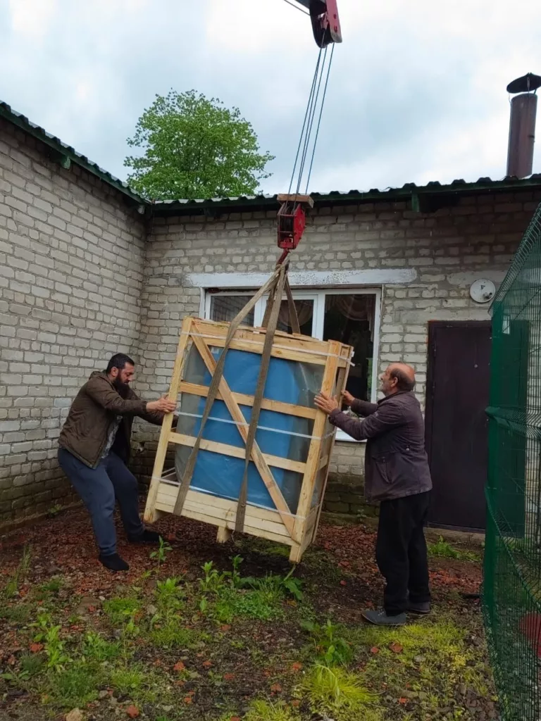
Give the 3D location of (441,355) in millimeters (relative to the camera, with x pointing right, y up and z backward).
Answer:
(1794, 55, -5820)

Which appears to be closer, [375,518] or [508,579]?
[508,579]

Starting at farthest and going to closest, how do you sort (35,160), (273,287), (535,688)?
1. (35,160)
2. (273,287)
3. (535,688)

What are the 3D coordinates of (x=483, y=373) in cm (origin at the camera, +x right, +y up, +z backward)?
(219, -13, -568)

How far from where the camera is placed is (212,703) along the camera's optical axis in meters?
2.77

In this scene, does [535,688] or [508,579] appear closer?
[535,688]

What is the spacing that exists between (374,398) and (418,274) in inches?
56.2

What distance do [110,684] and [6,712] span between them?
0.49 meters

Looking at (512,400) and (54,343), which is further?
(54,343)

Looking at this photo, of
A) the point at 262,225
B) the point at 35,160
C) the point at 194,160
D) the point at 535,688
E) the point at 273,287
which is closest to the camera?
the point at 535,688

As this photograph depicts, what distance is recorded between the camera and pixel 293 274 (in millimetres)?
6410

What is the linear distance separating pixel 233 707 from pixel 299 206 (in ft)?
10.4

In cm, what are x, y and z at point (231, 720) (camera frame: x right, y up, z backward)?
(-18, -170, -262)

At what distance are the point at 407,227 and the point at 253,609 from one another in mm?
4230

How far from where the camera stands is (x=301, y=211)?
406 cm

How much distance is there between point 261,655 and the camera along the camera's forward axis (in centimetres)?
323

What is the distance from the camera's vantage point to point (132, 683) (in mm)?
2863

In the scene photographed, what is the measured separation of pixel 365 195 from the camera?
576 cm

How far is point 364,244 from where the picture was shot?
6191 mm

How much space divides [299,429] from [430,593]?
1.70 m

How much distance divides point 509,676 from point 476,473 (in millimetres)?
3113

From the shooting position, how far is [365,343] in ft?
20.6

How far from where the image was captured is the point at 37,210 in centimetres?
542
